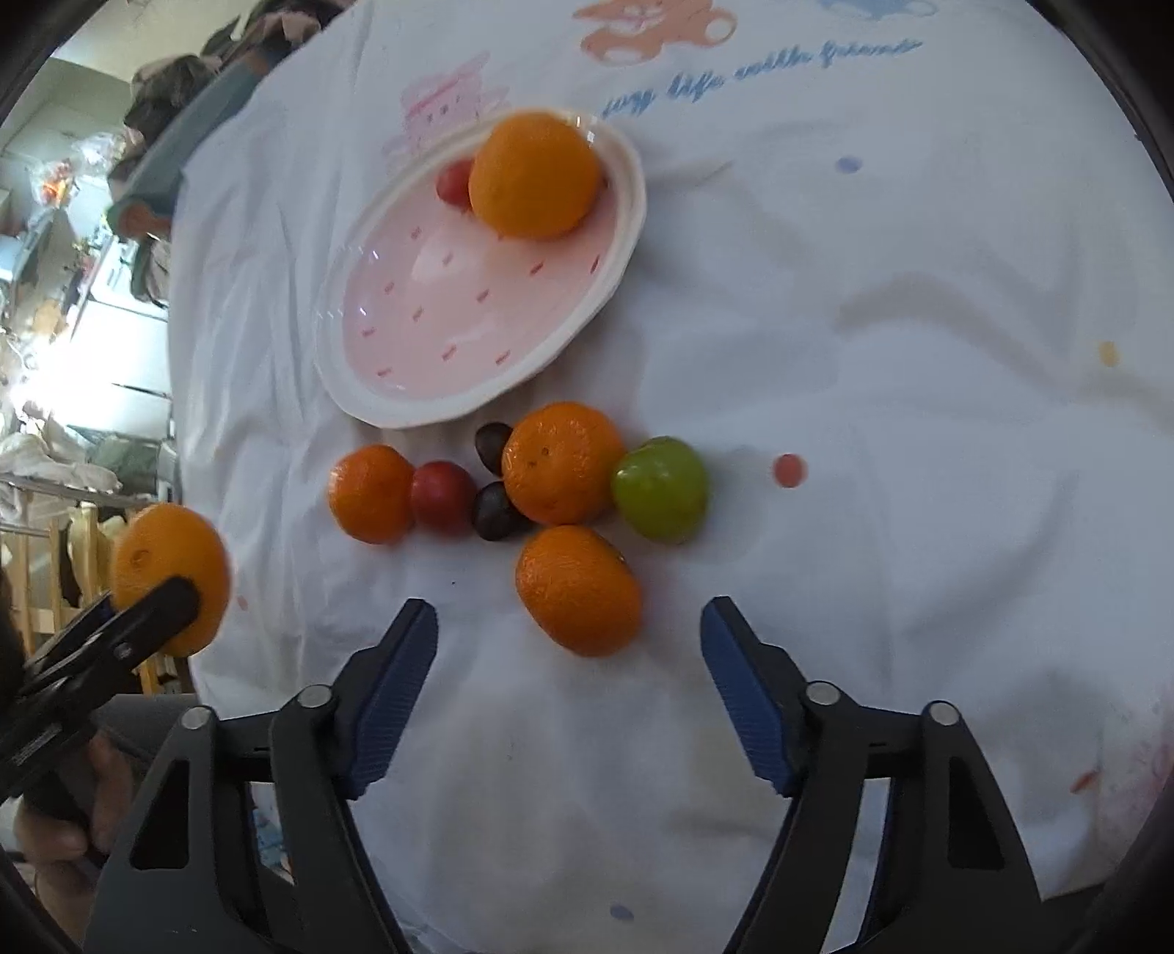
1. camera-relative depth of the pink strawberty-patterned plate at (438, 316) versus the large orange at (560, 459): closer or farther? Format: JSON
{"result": "farther"}
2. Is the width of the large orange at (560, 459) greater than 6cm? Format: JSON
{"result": false}
